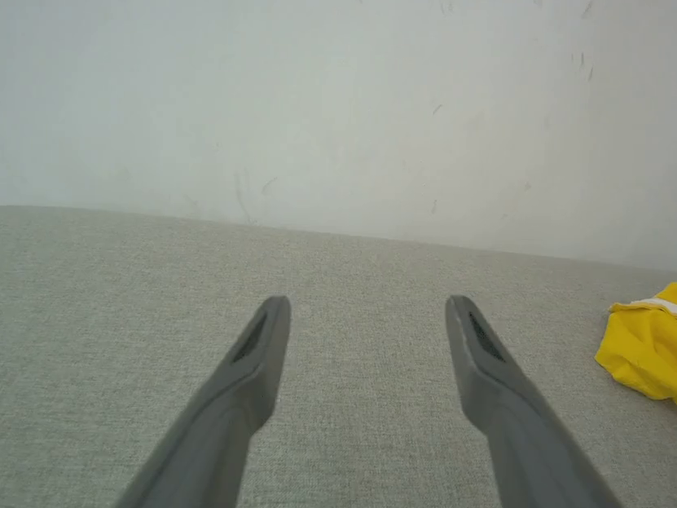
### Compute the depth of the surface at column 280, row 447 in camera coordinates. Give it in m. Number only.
0.199

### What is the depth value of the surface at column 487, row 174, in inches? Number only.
20.9

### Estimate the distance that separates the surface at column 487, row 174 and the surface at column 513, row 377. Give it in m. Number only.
0.504

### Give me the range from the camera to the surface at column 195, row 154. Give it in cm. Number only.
52.8

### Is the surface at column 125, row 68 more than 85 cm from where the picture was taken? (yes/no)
no

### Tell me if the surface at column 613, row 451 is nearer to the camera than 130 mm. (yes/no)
no

